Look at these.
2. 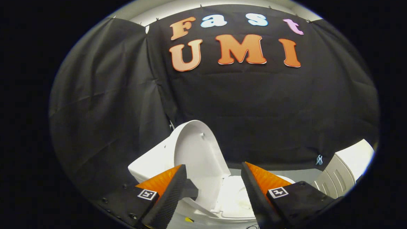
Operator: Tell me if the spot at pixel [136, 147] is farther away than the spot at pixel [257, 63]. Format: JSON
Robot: {"value": true}
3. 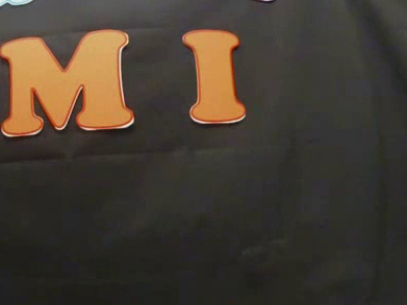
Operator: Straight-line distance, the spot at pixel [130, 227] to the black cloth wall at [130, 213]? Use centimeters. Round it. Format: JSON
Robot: {"value_cm": 5}
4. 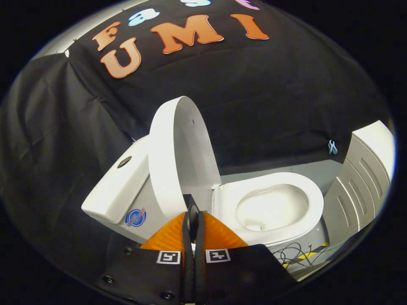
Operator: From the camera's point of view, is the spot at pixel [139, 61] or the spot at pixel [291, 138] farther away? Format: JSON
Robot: {"value": "spot at pixel [291, 138]"}
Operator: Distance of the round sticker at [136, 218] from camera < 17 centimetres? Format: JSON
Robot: {"value": false}
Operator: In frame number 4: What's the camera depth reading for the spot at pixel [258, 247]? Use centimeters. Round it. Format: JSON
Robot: {"value_cm": 6}
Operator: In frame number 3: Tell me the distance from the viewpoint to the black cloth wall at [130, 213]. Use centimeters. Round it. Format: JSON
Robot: {"value_cm": 98}
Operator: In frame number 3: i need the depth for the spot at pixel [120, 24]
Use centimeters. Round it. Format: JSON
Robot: {"value_cm": 105}
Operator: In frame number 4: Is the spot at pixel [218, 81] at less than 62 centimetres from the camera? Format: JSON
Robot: {"value": false}
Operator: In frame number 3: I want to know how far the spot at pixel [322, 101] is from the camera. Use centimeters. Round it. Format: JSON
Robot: {"value_cm": 113}
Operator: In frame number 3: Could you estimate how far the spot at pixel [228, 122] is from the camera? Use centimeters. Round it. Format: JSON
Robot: {"value_cm": 107}
